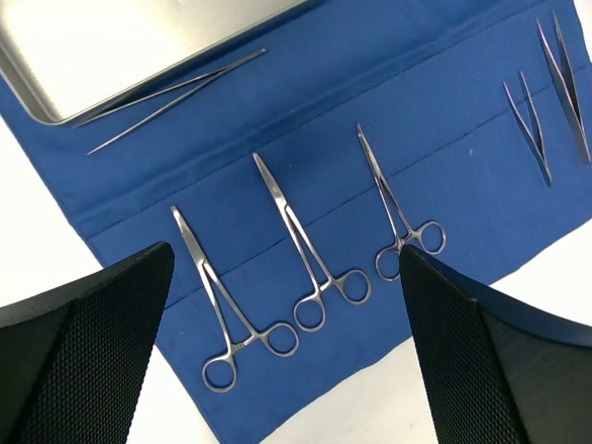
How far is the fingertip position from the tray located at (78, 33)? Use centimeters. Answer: About 19.9 centimeters.
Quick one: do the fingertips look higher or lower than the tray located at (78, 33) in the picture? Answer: The fingertips are lower in the picture.
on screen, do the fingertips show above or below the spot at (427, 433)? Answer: In the photo, the fingertips are above the spot at (427, 433).
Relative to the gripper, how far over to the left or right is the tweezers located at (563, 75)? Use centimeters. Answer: For the tweezers located at (563, 75): 22.5 centimeters to the right.
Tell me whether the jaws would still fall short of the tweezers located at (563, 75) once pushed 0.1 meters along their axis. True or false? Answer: true
